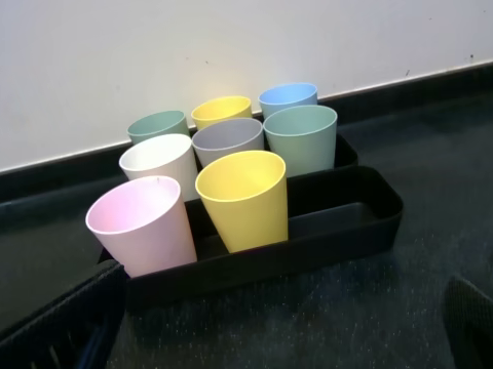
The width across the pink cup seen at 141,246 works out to 6.5 centimeters.
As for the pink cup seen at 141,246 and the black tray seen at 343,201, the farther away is the black tray.
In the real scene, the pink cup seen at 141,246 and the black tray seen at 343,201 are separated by 20.0 centimeters, point to point.
